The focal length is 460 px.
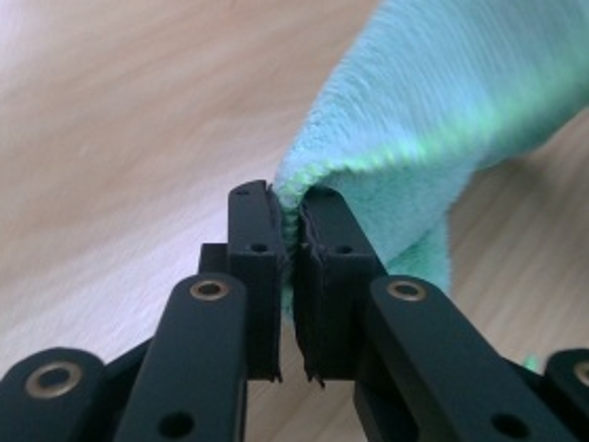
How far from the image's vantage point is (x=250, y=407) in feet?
0.48

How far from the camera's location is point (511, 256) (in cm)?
21.6

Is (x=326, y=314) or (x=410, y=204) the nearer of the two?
(x=326, y=314)

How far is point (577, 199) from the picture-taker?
0.25 metres

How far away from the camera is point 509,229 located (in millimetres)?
224

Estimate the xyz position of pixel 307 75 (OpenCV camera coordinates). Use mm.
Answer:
(6, -73, 231)

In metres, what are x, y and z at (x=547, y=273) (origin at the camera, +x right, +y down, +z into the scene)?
(0.114, 0.024, 0.218)

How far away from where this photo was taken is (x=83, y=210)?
15.9cm

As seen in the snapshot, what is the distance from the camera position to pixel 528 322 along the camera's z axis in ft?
0.66

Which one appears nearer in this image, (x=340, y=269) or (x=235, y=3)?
(x=340, y=269)

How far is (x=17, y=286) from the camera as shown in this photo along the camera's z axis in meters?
0.14

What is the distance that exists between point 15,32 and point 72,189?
3.27 inches

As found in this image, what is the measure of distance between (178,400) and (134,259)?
0.11 metres

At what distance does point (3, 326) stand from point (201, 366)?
0.11 metres

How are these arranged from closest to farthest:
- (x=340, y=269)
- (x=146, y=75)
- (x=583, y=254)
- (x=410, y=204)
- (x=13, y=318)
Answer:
1. (x=340, y=269)
2. (x=13, y=318)
3. (x=410, y=204)
4. (x=146, y=75)
5. (x=583, y=254)

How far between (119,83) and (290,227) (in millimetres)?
127

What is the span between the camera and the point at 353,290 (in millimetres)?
84
